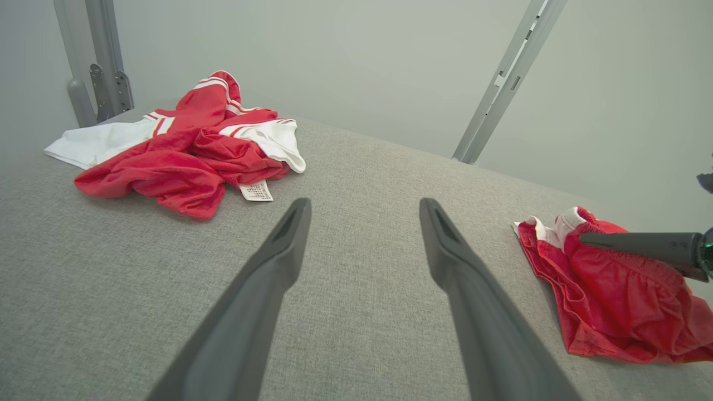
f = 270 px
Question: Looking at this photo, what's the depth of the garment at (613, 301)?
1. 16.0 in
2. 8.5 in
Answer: 2

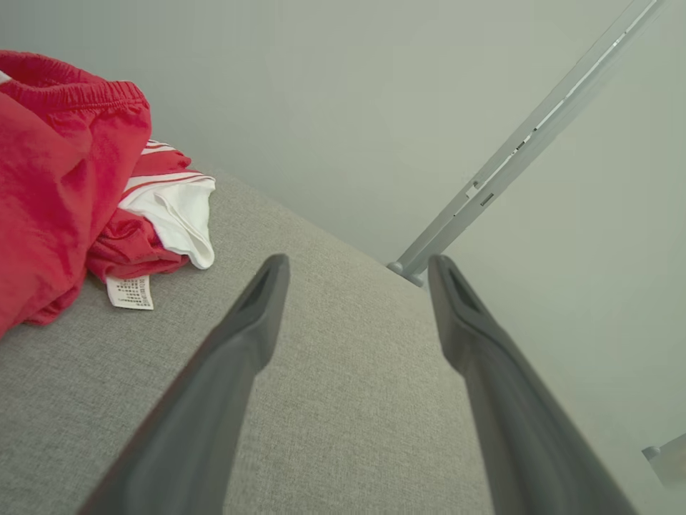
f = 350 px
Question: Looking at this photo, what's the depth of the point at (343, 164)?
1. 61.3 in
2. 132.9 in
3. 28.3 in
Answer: 3

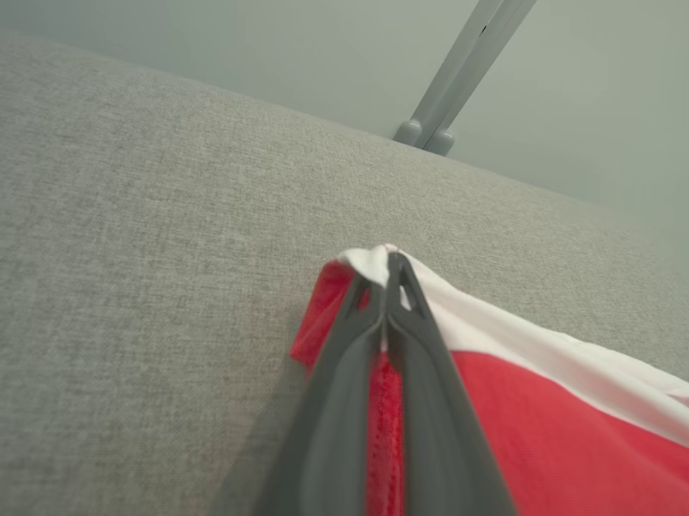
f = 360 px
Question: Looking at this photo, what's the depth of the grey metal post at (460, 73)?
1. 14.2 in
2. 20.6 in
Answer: 2

